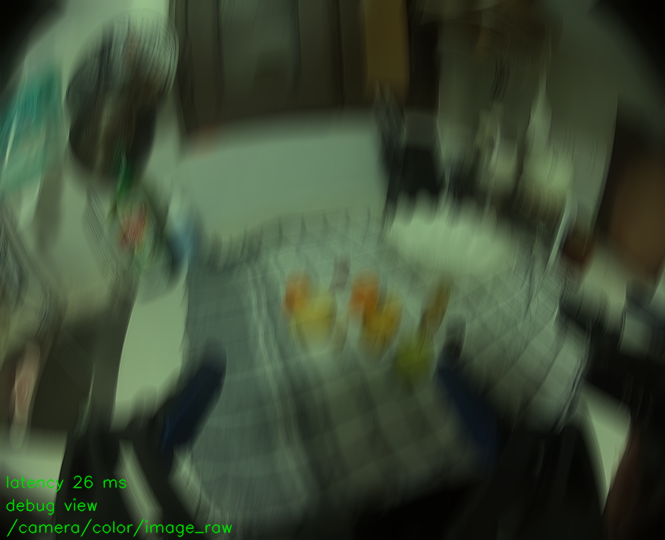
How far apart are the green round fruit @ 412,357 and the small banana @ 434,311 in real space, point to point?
approximately 0.103 meters

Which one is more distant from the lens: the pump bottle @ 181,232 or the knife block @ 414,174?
the knife block

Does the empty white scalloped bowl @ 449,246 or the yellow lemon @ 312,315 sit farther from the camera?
the empty white scalloped bowl

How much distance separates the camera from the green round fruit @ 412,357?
approximately 0.290 meters

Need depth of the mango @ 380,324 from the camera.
approximately 0.340 meters

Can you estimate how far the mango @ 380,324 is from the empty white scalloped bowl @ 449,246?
approximately 0.315 meters

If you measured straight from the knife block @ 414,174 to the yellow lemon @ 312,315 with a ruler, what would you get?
approximately 0.450 meters

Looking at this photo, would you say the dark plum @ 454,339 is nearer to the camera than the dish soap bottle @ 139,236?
yes

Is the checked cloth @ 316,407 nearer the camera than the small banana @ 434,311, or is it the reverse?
the checked cloth

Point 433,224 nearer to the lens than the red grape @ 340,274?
no

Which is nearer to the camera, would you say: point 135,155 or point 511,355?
point 511,355

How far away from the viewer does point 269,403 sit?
approximately 0.284 meters

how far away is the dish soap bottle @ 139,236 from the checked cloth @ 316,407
approximately 0.450 meters

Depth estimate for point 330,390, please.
approximately 0.298 meters

